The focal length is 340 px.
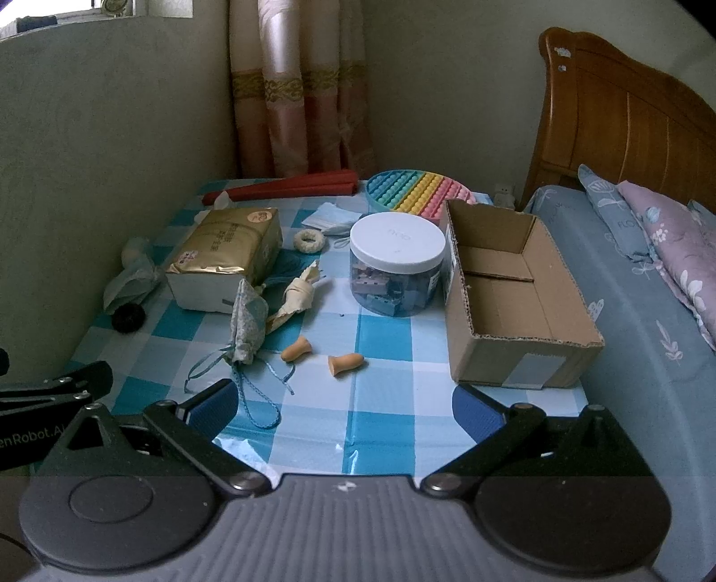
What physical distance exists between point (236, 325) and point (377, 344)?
0.428 ft

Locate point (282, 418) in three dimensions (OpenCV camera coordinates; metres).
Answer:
(-0.053, 0.088, 0.254)

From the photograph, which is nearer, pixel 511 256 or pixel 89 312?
pixel 89 312

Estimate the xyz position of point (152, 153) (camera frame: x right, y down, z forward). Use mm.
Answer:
(-299, -234, 404)

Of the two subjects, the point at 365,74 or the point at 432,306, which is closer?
the point at 432,306

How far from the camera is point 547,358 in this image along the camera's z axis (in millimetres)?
235

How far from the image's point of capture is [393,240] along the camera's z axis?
12.50 inches

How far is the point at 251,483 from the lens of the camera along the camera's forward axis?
6.0cm

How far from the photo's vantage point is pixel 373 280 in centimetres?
31.6

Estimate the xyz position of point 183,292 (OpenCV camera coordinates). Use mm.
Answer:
(-172, -16, 318)

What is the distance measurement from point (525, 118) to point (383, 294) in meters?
1.11

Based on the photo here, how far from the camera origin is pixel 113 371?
27.5 cm

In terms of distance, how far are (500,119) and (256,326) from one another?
1174mm

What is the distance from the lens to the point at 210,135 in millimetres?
568

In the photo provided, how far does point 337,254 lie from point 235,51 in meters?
0.53

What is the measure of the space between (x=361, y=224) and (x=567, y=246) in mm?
752

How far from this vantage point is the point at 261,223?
356mm

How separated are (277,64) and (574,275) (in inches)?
33.56

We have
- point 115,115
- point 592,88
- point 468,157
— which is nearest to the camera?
point 115,115

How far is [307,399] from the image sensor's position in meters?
0.27

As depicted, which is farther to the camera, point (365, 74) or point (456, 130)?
point (456, 130)

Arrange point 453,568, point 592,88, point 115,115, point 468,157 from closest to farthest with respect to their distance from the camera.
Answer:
point 453,568 < point 115,115 < point 592,88 < point 468,157

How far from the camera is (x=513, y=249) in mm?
412
